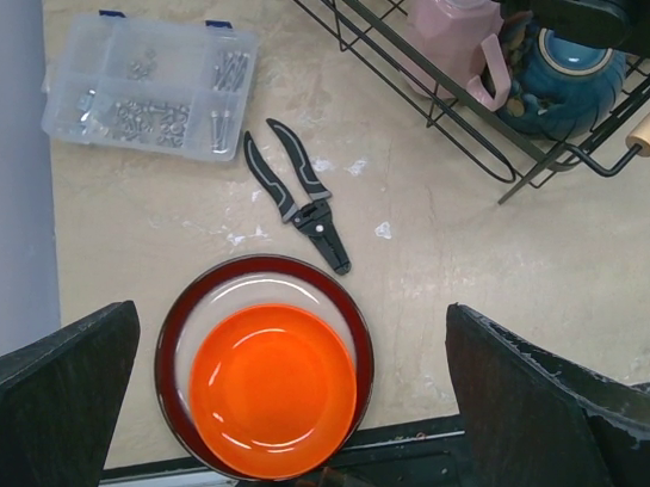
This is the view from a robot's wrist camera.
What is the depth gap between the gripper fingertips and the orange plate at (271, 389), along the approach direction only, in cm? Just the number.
12.4
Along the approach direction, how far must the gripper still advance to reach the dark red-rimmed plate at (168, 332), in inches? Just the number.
6.7
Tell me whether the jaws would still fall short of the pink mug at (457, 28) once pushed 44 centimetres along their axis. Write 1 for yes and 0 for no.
0
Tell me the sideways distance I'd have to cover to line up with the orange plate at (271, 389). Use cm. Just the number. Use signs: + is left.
3.3
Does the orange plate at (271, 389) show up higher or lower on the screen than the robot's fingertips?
lower
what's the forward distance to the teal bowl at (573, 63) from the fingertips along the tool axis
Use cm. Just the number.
30.4
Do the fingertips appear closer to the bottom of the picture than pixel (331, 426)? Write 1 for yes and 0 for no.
0
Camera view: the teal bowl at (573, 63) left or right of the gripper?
right
